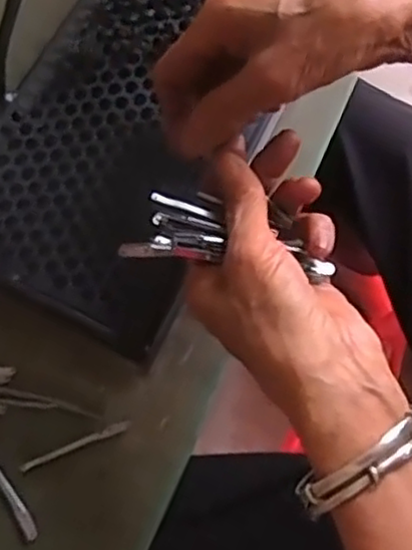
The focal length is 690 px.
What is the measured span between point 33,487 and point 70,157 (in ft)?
0.627

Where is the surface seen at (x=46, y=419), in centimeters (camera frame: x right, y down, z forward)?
(-9.4, 8.3, 43.6)

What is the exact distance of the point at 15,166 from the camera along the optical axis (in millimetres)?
407

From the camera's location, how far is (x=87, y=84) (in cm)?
41.4

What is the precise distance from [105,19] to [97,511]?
29.2 cm

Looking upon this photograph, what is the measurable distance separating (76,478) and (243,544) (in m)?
0.160

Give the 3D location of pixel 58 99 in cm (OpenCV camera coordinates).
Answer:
(-9.1, -10.8, 41.6)

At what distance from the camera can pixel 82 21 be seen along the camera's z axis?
1.371ft

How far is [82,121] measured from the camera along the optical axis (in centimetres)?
41.2

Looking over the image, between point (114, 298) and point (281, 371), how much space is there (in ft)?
0.375

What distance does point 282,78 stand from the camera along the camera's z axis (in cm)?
30.7

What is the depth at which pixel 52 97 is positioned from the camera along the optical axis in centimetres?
41.7

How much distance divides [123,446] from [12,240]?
5.48 inches

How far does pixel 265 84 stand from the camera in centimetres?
30.9

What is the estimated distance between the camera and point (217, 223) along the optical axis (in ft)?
1.129

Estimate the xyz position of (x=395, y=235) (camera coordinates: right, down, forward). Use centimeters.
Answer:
(15.2, -3.3, 54.8)

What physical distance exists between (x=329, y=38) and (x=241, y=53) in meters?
0.044

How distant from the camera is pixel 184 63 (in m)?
0.330
